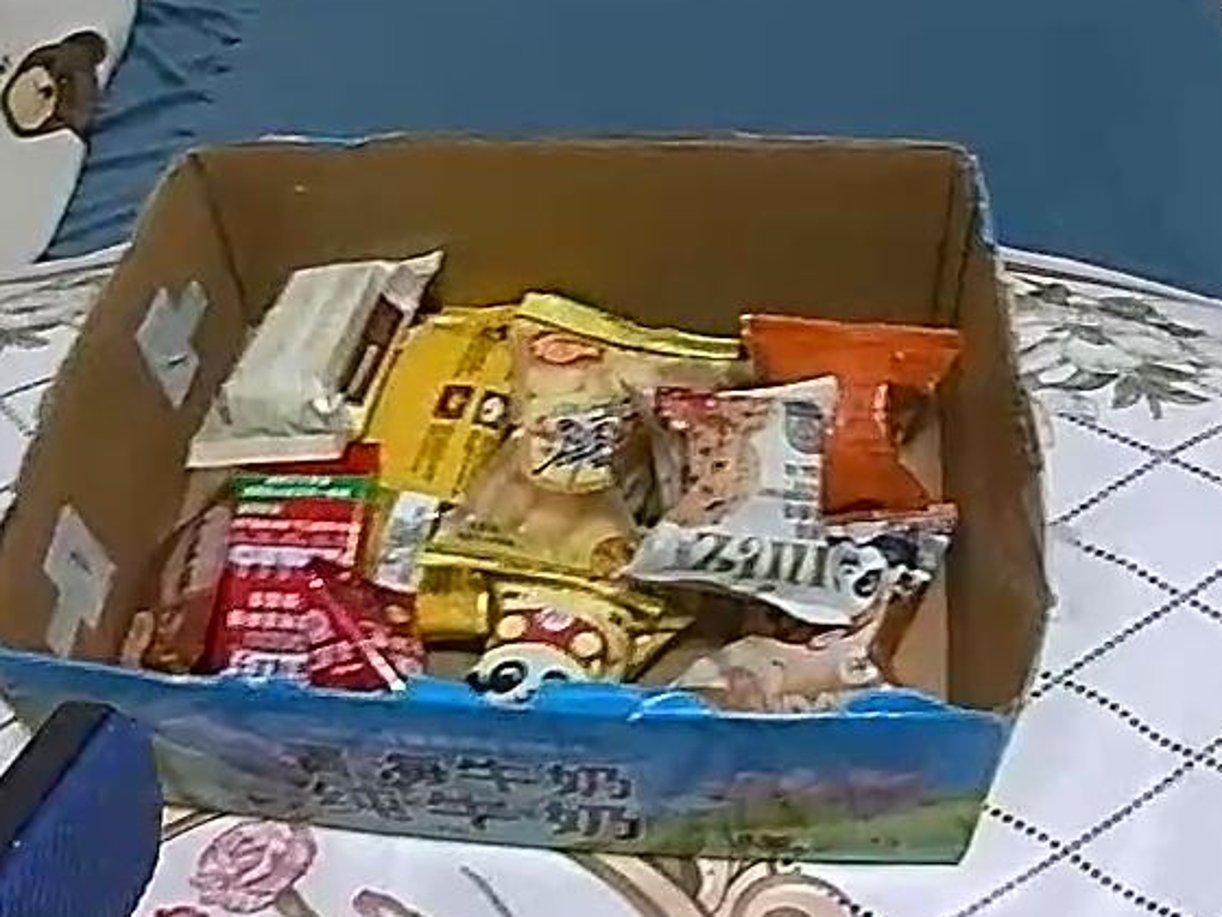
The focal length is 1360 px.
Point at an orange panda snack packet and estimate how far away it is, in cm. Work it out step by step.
Pixel: (878, 361)
Edges: (837, 517), (853, 323)
Span in the image = sqrt((853 - 837)^2 + (517 - 323)^2) = 195 px
Actual span: about 7.5 cm
Distance = focal length * actual span / span in the image = 1360 * 7.5 / 195 = 52.3 cm
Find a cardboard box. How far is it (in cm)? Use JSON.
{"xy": [684, 234], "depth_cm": 54.7}
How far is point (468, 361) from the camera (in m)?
0.54
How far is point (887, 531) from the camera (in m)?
0.48
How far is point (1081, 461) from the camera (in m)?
0.54
